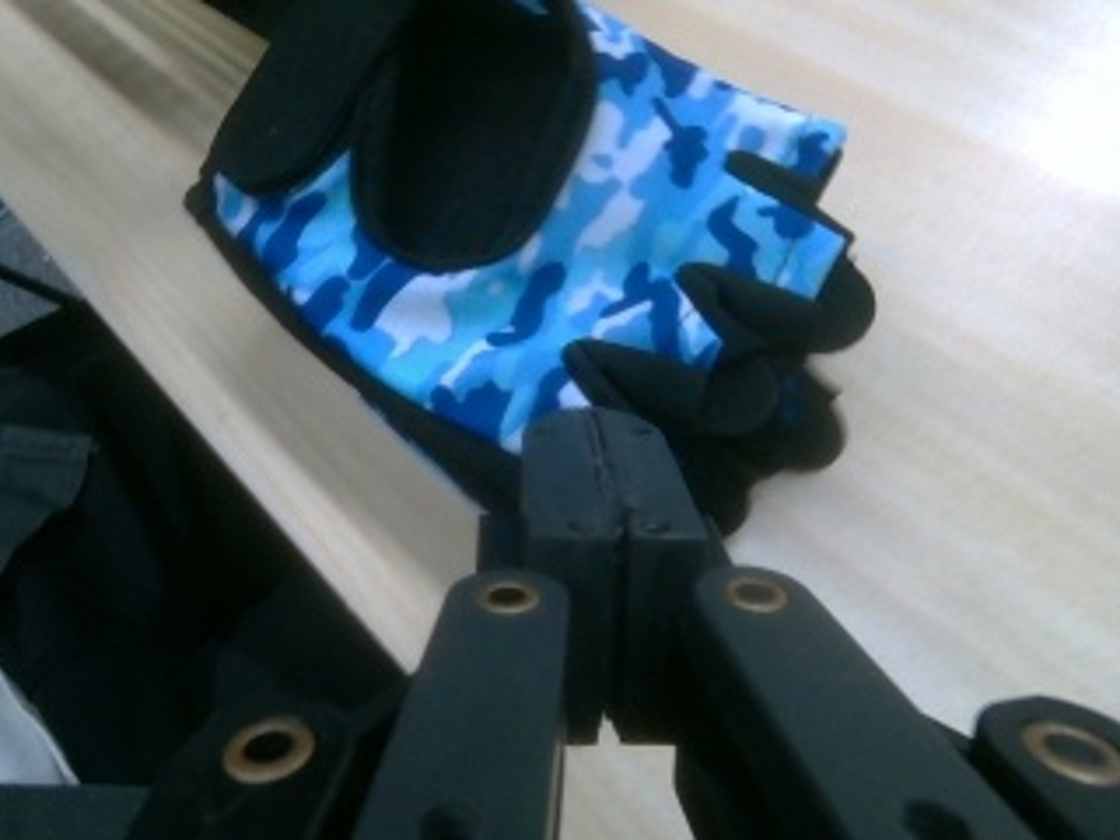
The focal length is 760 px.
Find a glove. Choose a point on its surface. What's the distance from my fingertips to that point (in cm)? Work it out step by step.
Where the fingertips would meet: at (573, 464), depth: about 11.2 cm
Glove: at (523, 225), depth: about 13.0 cm
Ahead = object depth - fingertip depth = 13.0 - 11.2 = 1.8 cm
Right of the fingertips: about -0.7 cm
Down from the fingertips: about -4.0 cm
Straight-line distance = sqrt(ahead^2 + right^2 + down^2) = sqrt(1.8^2 + (-0.7)^2 + (-4.0)^2) = 4.4 cm
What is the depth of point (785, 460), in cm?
15.8
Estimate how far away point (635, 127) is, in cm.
13.7
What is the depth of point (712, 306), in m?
0.123
